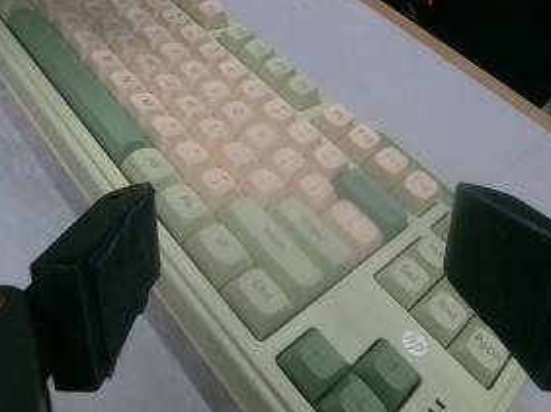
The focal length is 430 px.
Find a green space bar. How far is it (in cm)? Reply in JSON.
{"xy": [106, 122], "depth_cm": 18.5}
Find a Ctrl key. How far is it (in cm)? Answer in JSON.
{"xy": [256, 299], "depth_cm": 14.8}
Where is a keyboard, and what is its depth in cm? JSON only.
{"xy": [331, 327], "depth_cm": 15.5}
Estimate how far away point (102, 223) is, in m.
0.078
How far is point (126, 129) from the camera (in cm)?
18.6
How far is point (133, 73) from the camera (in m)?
0.220
